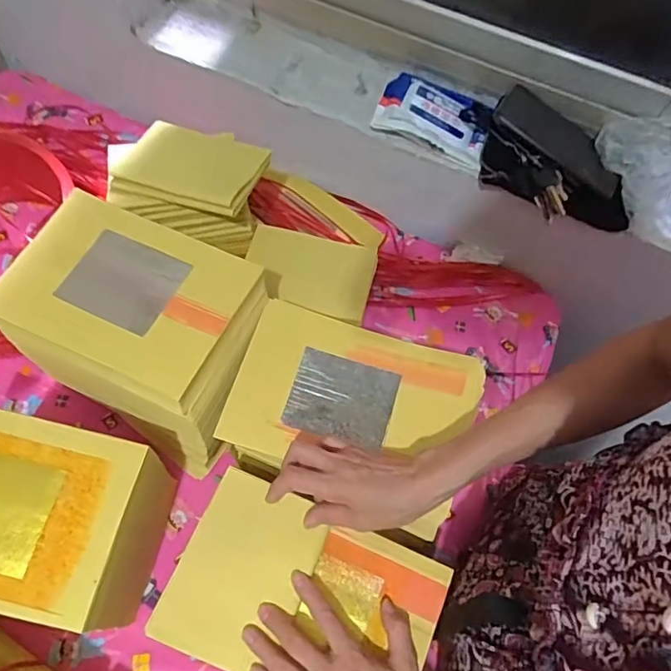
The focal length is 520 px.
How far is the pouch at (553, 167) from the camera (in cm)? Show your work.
Endpoints: (488, 123), (628, 226)
True span: about 21.1 cm
Span in pixels = sqrt((628 - 488)^2 + (226 - 123)^2) = 174 px
Distance = focal length * true span / span in pixels = 520 * 21.1 / 174 = 63.1 cm
